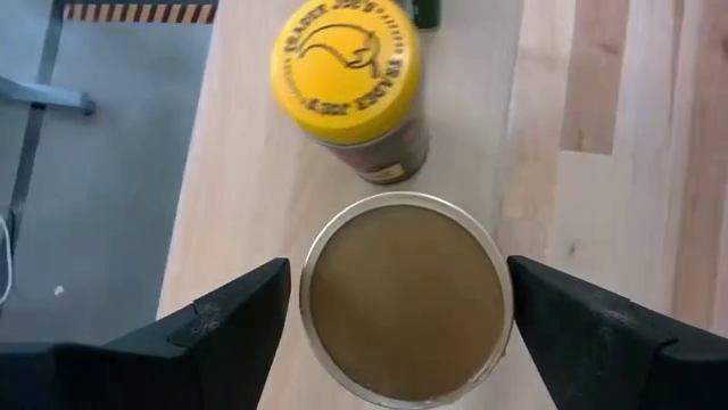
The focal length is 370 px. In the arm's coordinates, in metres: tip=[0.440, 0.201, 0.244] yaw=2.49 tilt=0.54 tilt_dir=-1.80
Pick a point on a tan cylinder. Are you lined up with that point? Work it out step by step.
Tan cylinder: pixel (404, 298)
Where the gripper would land: (400, 272)
Gap right in the image: about 0.002 m
Gap up in the image: about -0.006 m
Image right, in the arm's axes = (cos(yaw), sin(yaw)) = (cos(2.49), sin(2.49)) = (-0.795, 0.606)
Image up, in the arm's axes = (-sin(yaw), cos(yaw)) = (-0.606, -0.795)
Move = gap right * image right + gap up * image up = 0.002 * (-0.795, 0.606) + (-0.006) * (-0.606, -0.795) = (0.002, 0.006) m
New position = tip + move = (0.440, 0.201) + (0.002, 0.006) = (0.442, 0.207) m
Distance to move = sqrt(0.002^2 + 0.006^2) = 0.006 m
Lined up (within 0.02 m)? 0.006 < 0.02, so yes
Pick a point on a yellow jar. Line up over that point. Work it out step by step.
Yellow jar: pixel (347, 80)
Where the gripper would land: (400, 272)
Gap right in the image: about -0.014 m
Gap up in the image: about 0.058 m
Image right, in the arm's axes = (cos(yaw), sin(yaw)) = (cos(2.49), sin(2.49)) = (-0.795, 0.606)
Image up, in the arm's axes = (-sin(yaw), cos(yaw)) = (-0.606, -0.795)
Move = gap right * image right + gap up * image up = -0.014 * (-0.795, 0.606) + 0.058 * (-0.606, -0.795) = (-0.024, -0.055) m
New position = tip + move = (0.440, 0.201) + (-0.024, -0.055) = (0.416, 0.146) m
Distance to move = sqrt((-0.024)^2 + (-0.055)^2) = 0.060 m
Already lined up (within 0.02 m)? 0.060 >= 0.02, so no
